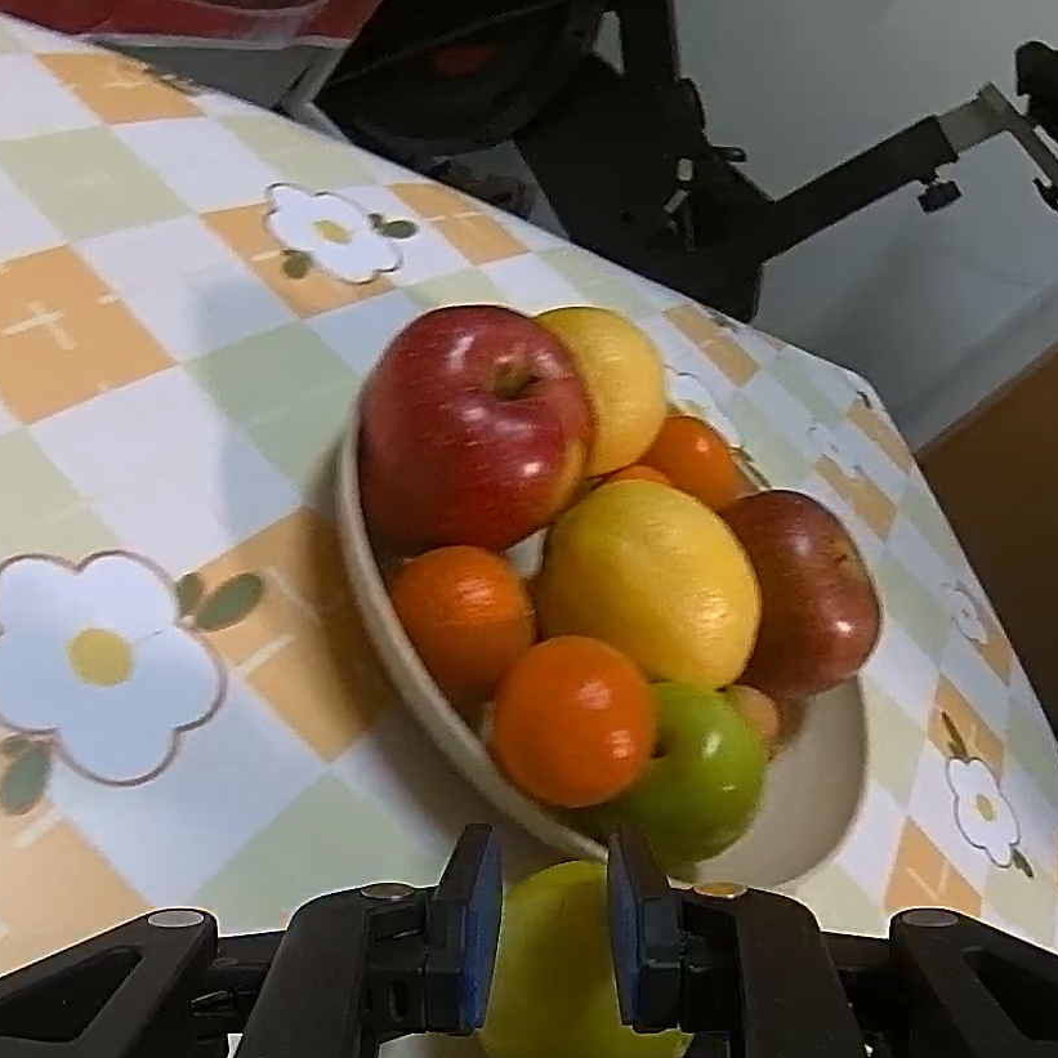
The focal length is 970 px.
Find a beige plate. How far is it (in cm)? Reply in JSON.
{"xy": [822, 772], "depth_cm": 30.0}
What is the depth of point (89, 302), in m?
0.235
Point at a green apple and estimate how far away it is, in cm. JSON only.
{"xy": [693, 800], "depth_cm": 21.8}
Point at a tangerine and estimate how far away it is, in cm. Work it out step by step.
Location: (571, 719)
Edges: (559, 807), (587, 637)
Apparent size = √((587 − 559)² + (807 − 637)²) = 172 px
Actual size ≈ 3.6 cm
Depth = focal length × actual size ÷ apparent size = 970 × 3.6 ÷ 172 = 20.3 cm
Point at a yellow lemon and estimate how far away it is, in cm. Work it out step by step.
Location: (643, 568)
Edges: (548, 537), (758, 622)
Apparent size = √((758 − 548)² + (622 − 537)²) = 227 px
Actual size ≈ 6.0 cm
Depth = focal length × actual size ÷ apparent size = 970 × 6.0 ÷ 227 = 25.6 cm
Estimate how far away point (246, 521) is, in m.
0.232
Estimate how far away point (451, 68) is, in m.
1.153
